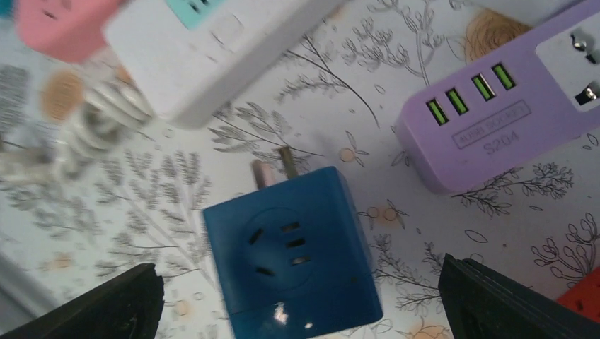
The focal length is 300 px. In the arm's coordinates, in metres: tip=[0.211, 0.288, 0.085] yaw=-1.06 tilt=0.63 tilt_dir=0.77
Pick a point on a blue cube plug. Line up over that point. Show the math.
Blue cube plug: at (290, 241)
Going straight down, the gripper lands at: (316, 271)
Gap right in the picture ≈ -0.010 m
Gap up in the picture ≈ 0.011 m
Picture right, in the arm's axes = (cos(yaw), sin(yaw)) = (cos(-1.06), sin(-1.06)) = (0.489, -0.872)
Picture up, in the arm's axes = (-sin(yaw), cos(yaw)) = (0.872, 0.489)
Move = gap right × picture right + gap up × picture up = -0.010 × (0.489, -0.872) + 0.011 × (0.872, 0.489) = (0.005, 0.014) m
New position = tip + move = (0.211, 0.288) + (0.005, 0.014) = (0.216, 0.302) m
Length of the move = √(0.005² + 0.014²) = 0.015 m
Lined up already (within 0.02 m)? 0.015 < 0.02, so yes
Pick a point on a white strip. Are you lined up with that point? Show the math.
White strip: at (206, 49)
Going straight down, the gripper lands at: (316, 271)
Gap right in the picture ≈ -0.064 m
Gap up in the picture ≈ 0.110 m
Picture right, in the arm's axes = (cos(yaw), sin(yaw)) = (cos(-1.06), sin(-1.06)) = (0.489, -0.872)
Picture up, in the arm's axes = (-sin(yaw), cos(yaw)) = (0.872, 0.489)
Move = gap right × picture right + gap up × picture up = -0.064 × (0.489, -0.872) + 0.110 × (0.872, 0.489) = (0.065, 0.110) m
New position = tip + move = (0.211, 0.288) + (0.065, 0.110) = (0.276, 0.398) m
Length of the move = √(0.065² + 0.110²) = 0.128 m
Lined up (within 0.02 m)? 0.128 ≥ 0.02, so no
